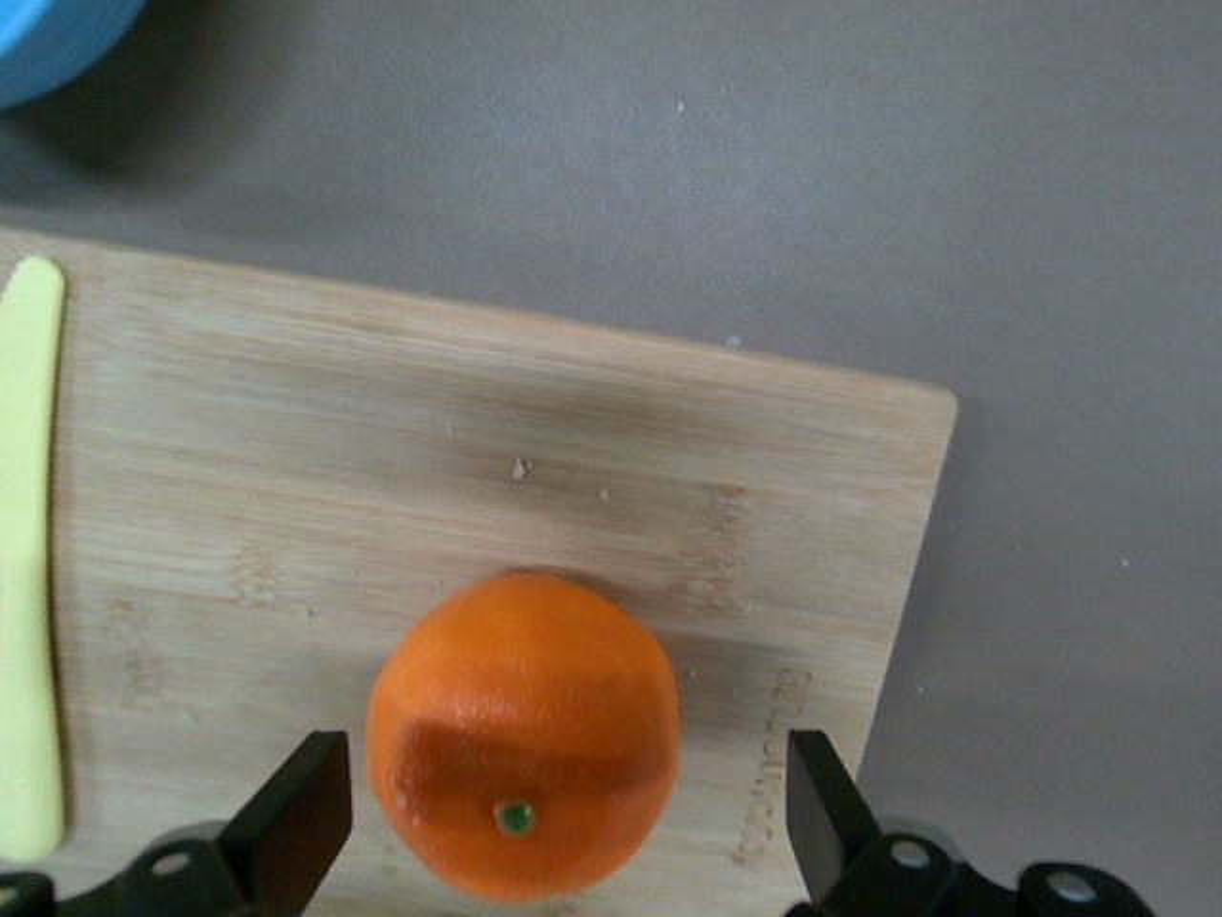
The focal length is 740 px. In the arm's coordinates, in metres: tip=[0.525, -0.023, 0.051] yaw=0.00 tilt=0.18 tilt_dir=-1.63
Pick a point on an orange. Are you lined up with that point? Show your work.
Orange: pixel (524, 721)
Where the gripper would land: (571, 746)
Error right in the image: about -0.008 m
Error up in the image: about 0.013 m
Image right, in the arm's axes = (cos(yaw), sin(yaw)) = (cos(0.00), sin(0.00)) = (1.000, 0.000)
Image up, in the arm's axes = (-sin(yaw), cos(yaw)) = (0.000, 1.000)
Move = error right * image right + error up * image up = -0.008 * (1.000, 0.000) + 0.013 * (0.000, 1.000) = (-0.008, 0.013) m
Target = tip + move = (0.525, -0.023) + (-0.008, 0.013) = (0.517, -0.010) m
Length of the move = sqrt((-0.008)^2 + 0.013^2) = 0.015 m
Lined up (within 0.02 m)? 0.015 < 0.02, so yes
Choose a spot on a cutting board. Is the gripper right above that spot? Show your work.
Cutting board: pixel (294, 457)
Where the gripper would land: (571, 746)
Error right in the image: about -0.075 m
Error up in the image: about 0.056 m
Image right, in the arm's axes = (cos(yaw), sin(yaw)) = (cos(0.00), sin(0.00)) = (1.000, 0.000)
Image up, in the arm's axes = (-sin(yaw), cos(yaw)) = (0.000, 1.000)
Move = error right * image right + error up * image up = -0.075 * (1.000, 0.000) + 0.056 * (0.000, 1.000) = (-0.075, 0.056) m
Target = tip + move = (0.525, -0.023) + (-0.075, 0.056) = (0.450, 0.033) m
Length of the move = sqrt((-0.075)^2 + 0.056^2) = 0.094 m
Lined up (within 0.02 m)? 0.094 >= 0.02, so no
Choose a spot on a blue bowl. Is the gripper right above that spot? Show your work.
Blue bowl: pixel (52, 39)
Where the gripper would land: (571, 746)
Error right in the image: about -0.096 m
Error up in the image: about 0.148 m
Image right, in the arm's axes = (cos(yaw), sin(yaw)) = (cos(0.00), sin(0.00)) = (1.000, 0.000)
Image up, in the arm's axes = (-sin(yaw), cos(yaw)) = (0.000, 1.000)
Move = error right * image right + error up * image up = -0.096 * (1.000, 0.000) + 0.148 * (0.000, 1.000) = (-0.096, 0.148) m
Target = tip + move = (0.525, -0.023) + (-0.096, 0.148) = (0.429, 0.125) m
Length of the move = sqrt((-0.096)^2 + 0.148^2) = 0.176 m
Lined up (within 0.02 m)? 0.176 >= 0.02, so no
